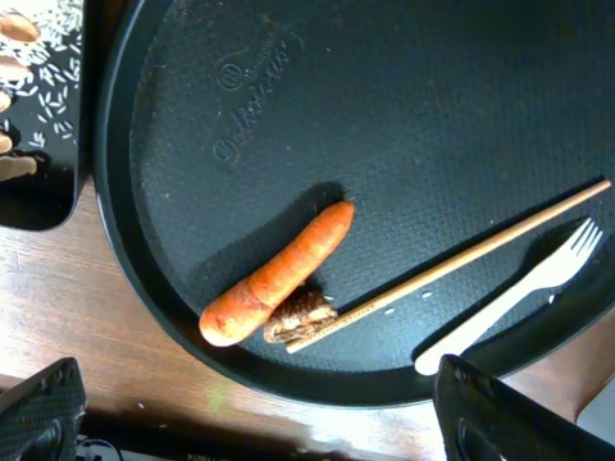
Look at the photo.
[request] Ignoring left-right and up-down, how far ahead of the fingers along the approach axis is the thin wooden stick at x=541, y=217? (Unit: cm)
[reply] The thin wooden stick at x=541, y=217 is 17.9 cm ahead.
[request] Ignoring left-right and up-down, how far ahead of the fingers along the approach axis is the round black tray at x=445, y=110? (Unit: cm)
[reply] The round black tray at x=445, y=110 is 18.0 cm ahead.
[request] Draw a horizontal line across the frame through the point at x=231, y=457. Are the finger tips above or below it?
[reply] The finger tips appear above the point at x=231, y=457 in the frame.
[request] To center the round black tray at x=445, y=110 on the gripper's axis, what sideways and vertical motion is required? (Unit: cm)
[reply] Move 10.8 cm to the right and 2.9 cm up to align with the round black tray at x=445, y=110.
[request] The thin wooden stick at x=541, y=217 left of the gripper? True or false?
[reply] False
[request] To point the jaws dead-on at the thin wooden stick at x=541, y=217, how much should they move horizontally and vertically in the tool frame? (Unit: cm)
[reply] Aligning the claw with the thin wooden stick at x=541, y=217 in the gripper frame takes 18.5 cm to the right and 4.0 cm down.
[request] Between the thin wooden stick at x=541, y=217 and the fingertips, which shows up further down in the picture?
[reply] In the picture, the fingertips appear further down.
